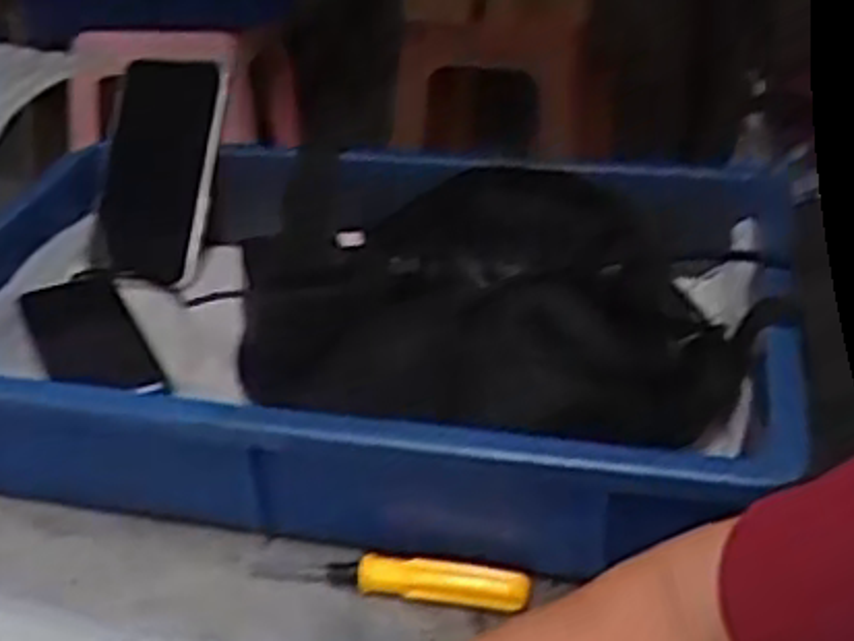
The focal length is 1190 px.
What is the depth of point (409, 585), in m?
0.491
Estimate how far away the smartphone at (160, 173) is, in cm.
73.5
